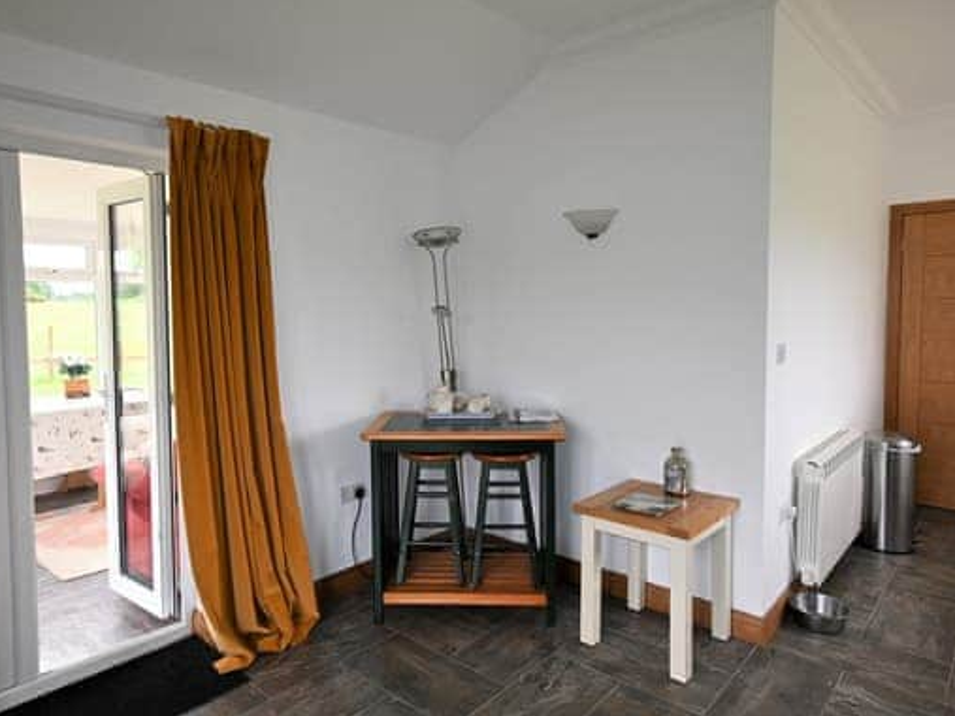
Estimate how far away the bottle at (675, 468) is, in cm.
294.3
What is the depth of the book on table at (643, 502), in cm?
279.9
